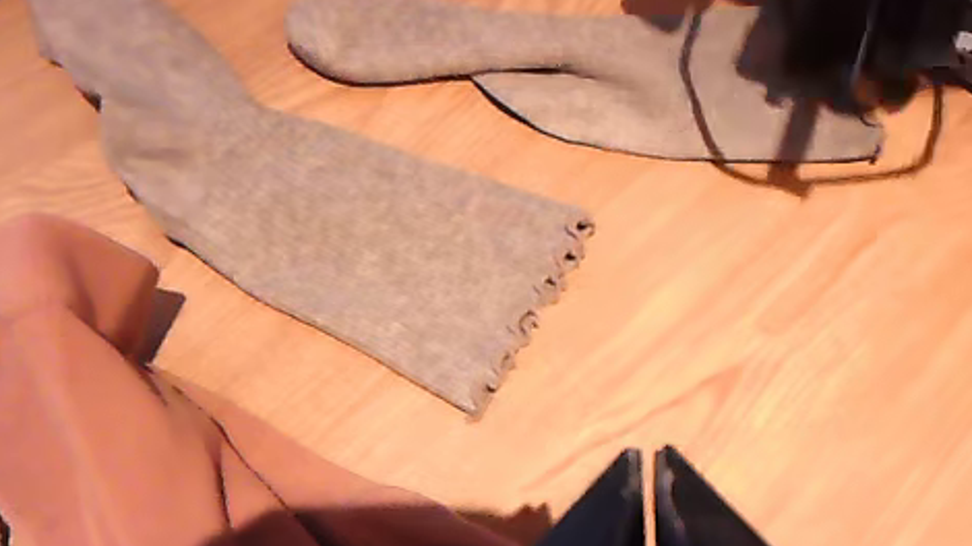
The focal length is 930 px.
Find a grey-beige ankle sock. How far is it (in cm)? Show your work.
Position in the image: (700, 92)
Endpoints: (317, 68), (813, 87)
Size in the image = √((813 − 317)² + (87 − 68)²) = 496 px
Real size ≈ 20.1 cm
Distance = focal length × real size ÷ size in the image = 930 × 20.1 ÷ 496 = 37.7 cm
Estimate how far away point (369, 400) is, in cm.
30.9
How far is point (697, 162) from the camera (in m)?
0.375
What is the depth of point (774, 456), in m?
0.314
